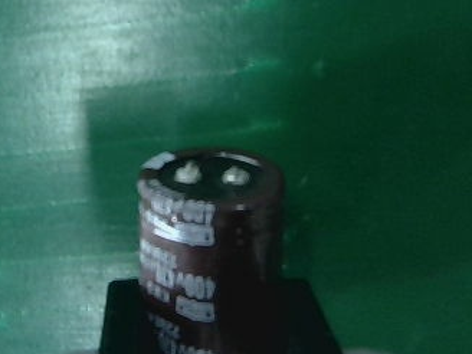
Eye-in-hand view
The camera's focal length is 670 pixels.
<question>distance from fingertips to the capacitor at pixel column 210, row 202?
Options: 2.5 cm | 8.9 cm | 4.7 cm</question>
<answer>4.7 cm</answer>
